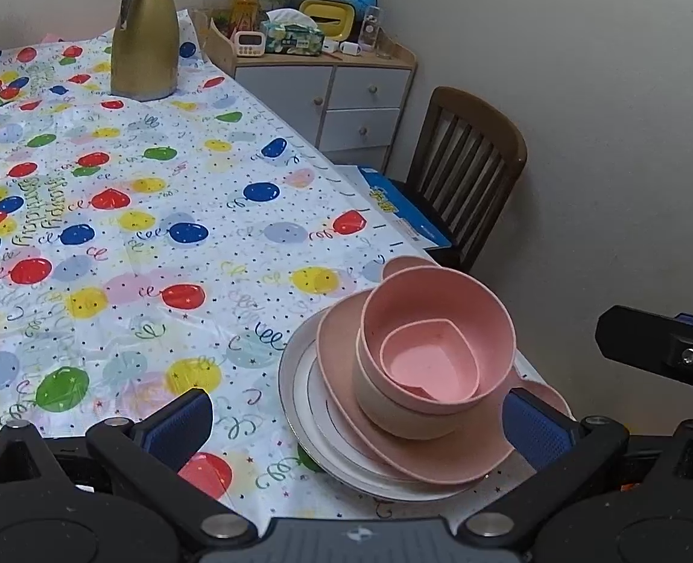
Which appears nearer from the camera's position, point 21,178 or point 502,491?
point 502,491

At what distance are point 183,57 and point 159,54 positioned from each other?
21.6 centimetres

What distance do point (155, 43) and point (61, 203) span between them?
0.395 m

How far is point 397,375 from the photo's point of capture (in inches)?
12.89

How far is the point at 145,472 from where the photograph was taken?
0.238 feet

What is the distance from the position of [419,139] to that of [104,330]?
1.133 m

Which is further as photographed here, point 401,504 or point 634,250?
point 634,250

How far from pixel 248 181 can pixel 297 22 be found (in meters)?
0.673

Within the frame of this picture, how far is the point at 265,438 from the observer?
1.088 ft

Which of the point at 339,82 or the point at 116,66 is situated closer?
the point at 116,66

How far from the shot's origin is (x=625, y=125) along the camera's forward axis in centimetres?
81.6

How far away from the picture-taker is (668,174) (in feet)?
2.509

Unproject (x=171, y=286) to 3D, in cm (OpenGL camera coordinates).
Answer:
(-17.2, -0.5, -42.2)

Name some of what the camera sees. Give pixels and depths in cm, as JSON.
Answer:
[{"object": "cream bowl", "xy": [393, 413], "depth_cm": 29.9}, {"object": "small pink heart-shaped dish", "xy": [423, 364], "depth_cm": 33.6}, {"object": "gold jug", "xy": [143, 32], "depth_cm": 66.1}, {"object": "pink plate", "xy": [423, 462], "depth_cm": 31.5}, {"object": "balloon-print cloth", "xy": [61, 219], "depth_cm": 45.8}, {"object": "pink bowl", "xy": [484, 317], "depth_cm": 32.8}]

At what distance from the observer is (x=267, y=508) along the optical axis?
28.8 cm

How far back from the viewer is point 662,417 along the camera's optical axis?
2.912 feet

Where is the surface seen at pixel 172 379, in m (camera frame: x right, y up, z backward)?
(-0.144, -0.081, -0.349)

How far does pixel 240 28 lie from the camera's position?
0.969 meters
